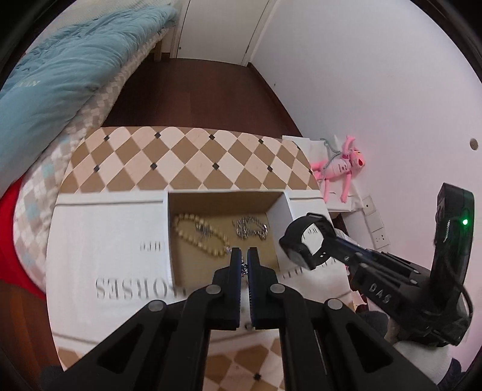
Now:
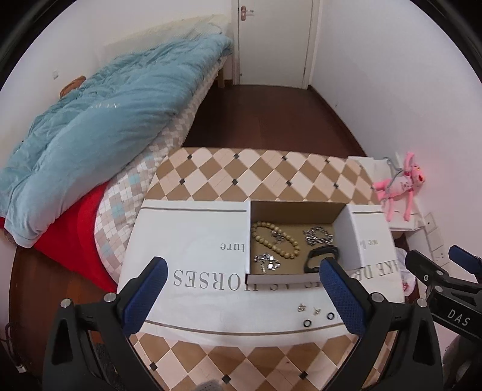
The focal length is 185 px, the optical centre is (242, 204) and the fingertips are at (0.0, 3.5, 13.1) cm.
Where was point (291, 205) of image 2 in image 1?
[216, 196]
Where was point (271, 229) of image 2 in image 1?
[196, 223]
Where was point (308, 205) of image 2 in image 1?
[236, 195]
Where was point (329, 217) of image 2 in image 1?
[262, 206]
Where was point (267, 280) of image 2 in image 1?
[195, 283]
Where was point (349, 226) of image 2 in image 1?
[285, 215]
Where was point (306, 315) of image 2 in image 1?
[245, 317]
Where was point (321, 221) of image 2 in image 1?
[253, 210]
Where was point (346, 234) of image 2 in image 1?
[282, 224]
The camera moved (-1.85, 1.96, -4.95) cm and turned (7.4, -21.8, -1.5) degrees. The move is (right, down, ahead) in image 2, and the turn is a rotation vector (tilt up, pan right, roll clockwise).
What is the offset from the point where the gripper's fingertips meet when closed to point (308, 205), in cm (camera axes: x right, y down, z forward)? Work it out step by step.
Same point in image 1: (236, 195)
Lens distortion: small
With the camera's turn undone = (236, 195) rotated by (-7.4, 21.8, 1.5) degrees = (309, 220)
Parallax in y = 220 - 205 = 15 px
Pixels from centre = 220 - 204 = 16 px
Depth = (focal length × move down - pixels from centre × move ahead) / parallax = (185 × 1.96 - 16 × (-4.95)) / 15 = (362.6 - (-79.2)) / 15 = 441.8 / 15 = 29.5 cm
Right of the camera ≈ 11.1 cm
Down from the camera ≈ 0.1 cm
Offset = (right, down, depth) - fingertips = (11.1, 0.1, 29.5) - (0.0, 3.5, 13.1) = (11.1, -3.4, 16.4) cm
Between the fingers? no
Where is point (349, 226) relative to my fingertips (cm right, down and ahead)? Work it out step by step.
Same point in image 1: (285, 215)
Lens distortion: too large to triangulate
Depth by eye ≈ 27.8 cm
Right of the camera ≈ 18.3 cm
Down from the camera ≈ 3.7 cm
Offset = (right, down, depth) - fingertips = (18.3, 3.7, 27.8) - (0.0, 3.5, 13.1) = (18.3, 0.2, 14.7) cm
Between the fingers? no
